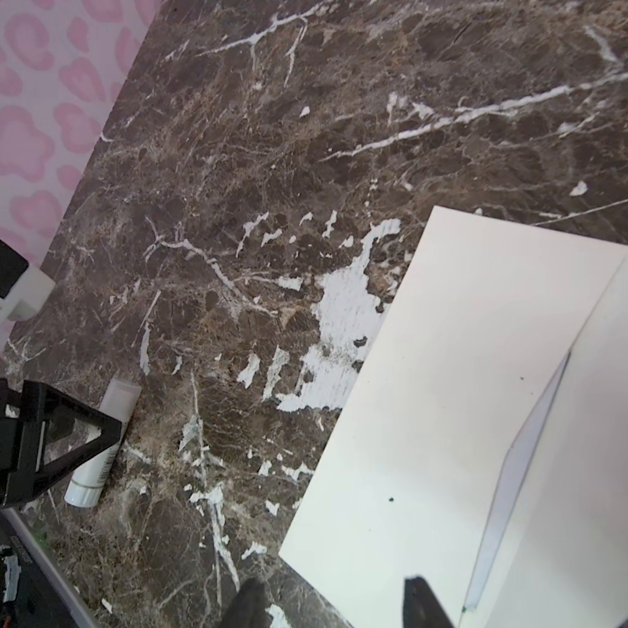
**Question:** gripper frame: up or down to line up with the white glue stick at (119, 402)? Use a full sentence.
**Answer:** For pointing at the white glue stick at (119, 402), the required vertical shift in the gripper's own frame is down.

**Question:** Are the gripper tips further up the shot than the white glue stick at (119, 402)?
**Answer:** No.

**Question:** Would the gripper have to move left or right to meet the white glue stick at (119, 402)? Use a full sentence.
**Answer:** The white glue stick at (119, 402) lies to the gripper's left.

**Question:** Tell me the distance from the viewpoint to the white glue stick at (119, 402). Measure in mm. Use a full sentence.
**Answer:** The distance from the camera to the white glue stick at (119, 402) is 350 mm.

